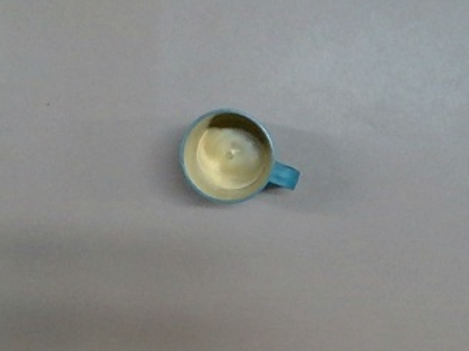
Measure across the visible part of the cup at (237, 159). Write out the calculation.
Real span ≈ 8.9 cm
Opposite edges: (195, 191), (268, 136)
Span in the image = √((268 − 195)² + (191 − 136)²) = 91 px
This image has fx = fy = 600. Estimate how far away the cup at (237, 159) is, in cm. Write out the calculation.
Depth = focal length × real span ÷ span in the image = 600 × 8.9 ÷ 91 = 58.7 cm
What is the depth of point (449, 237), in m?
0.622
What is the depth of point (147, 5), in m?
0.595
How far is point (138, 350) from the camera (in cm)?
65.2
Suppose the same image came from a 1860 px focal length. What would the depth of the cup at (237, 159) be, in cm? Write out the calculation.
Depth = focal length × real span ÷ span in the image = 1860 × 8.9 ÷ 91 = 181.9 cm
